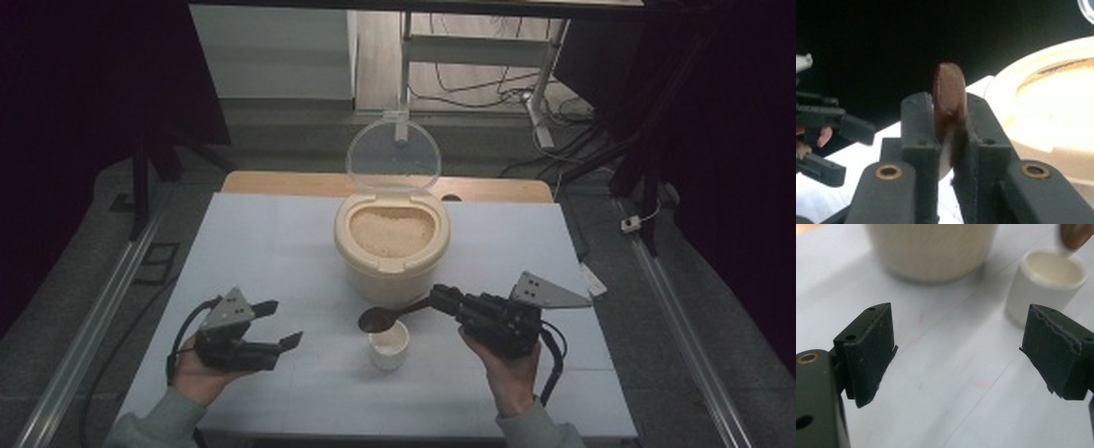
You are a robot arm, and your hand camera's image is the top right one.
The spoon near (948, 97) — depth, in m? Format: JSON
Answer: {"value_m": 0.088}
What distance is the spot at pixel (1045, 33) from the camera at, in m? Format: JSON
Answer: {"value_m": 1.564}
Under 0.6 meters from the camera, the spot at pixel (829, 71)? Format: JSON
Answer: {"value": false}
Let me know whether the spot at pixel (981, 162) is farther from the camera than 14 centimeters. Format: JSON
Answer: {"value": false}
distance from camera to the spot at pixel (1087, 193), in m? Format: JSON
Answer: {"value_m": 0.204}
